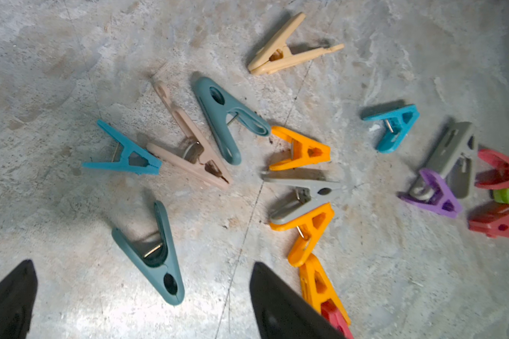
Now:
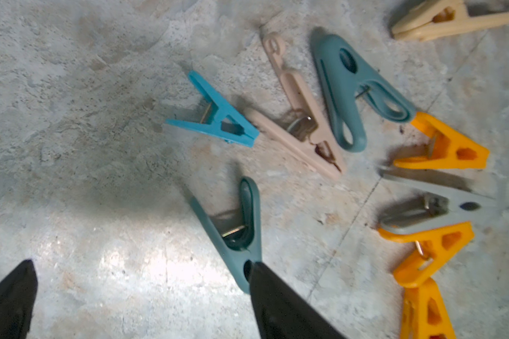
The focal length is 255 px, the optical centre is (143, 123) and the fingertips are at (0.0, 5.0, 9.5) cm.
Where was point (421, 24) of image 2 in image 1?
[262, 63]
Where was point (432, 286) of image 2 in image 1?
[315, 260]
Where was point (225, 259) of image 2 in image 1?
[148, 278]
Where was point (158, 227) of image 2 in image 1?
[88, 262]
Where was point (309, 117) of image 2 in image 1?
[198, 143]
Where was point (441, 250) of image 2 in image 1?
[313, 230]
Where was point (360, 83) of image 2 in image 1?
[229, 111]
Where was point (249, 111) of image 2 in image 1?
[150, 145]
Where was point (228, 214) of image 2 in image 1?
[151, 236]
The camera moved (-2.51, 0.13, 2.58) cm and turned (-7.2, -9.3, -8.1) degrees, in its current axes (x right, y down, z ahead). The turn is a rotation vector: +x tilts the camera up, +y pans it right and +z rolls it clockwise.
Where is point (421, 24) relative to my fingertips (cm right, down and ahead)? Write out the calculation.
Same point in image 1: (262, 63)
Lens distortion: small
Without the rotation = (262, 63) rotated by (7.2, 9.3, 8.1) degrees = (334, 43)
Parallax in x = 334 − 421 = -87 px
Pixels from centre = 334 − 143 = 191 px
Depth = (focal length × move right − pixels from centre × move ahead) ÷ parallax = (255 × (-2.51) − 191 × 2.58) ÷ (-87) = (-640.05 − 492.78) ÷ (-87) = -1132.83 ÷ (-87) = 13.0 cm
Right of the camera ≈ 14.3 cm
Down from the camera ≈ -4.8 cm
From the fingertips = (right, down, depth) − fingertips = (14.3, -4.8, 13.0) − (0.0, 5.0, 9.5) = (14.3, -9.8, 3.5) cm
Between the fingers? no
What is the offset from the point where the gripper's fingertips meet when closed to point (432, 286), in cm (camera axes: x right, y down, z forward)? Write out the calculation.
Same point in image 1: (315, 260)
Lens distortion: small
Without the rotation = (315, 260) rotated by (7.2, 9.3, 8.1) degrees = (347, 262)
Parallax in x = 347 − 432 = -85 px
Pixels from centre = 347 − 143 = 204 px
Depth = (focal length × move right − pixels from centre × move ahead) ÷ parallax = (255 × (-2.51) − 204 × 2.58) ÷ (-85) = (-640.05 − 526.32) ÷ (-85) = -1166.37 ÷ (-85) = 13.7 cm
Right of the camera ≈ 15.7 cm
Down from the camera ≈ 8.2 cm
From the fingertips = (right, down, depth) − fingertips = (15.7, 8.2, 13.7) − (0.0, 5.0, 9.5) = (15.7, 3.2, 4.2) cm
Between the fingers? no
